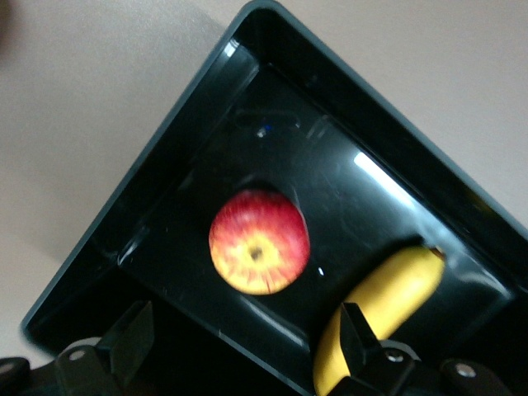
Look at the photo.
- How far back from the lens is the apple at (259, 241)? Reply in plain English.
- Measured from the camera, the apple at (259, 241) is 21.1 centimeters away.
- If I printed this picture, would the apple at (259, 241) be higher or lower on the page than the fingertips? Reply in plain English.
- The apple at (259, 241) is higher in the picture.
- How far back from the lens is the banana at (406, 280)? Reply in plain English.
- Measured from the camera, the banana at (406, 280) is 24.7 centimeters away.
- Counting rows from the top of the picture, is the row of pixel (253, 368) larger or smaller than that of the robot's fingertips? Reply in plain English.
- The row number is larger for pixel (253, 368).
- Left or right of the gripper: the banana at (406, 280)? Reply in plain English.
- In this image, the banana at (406, 280) sits on the gripper's right.
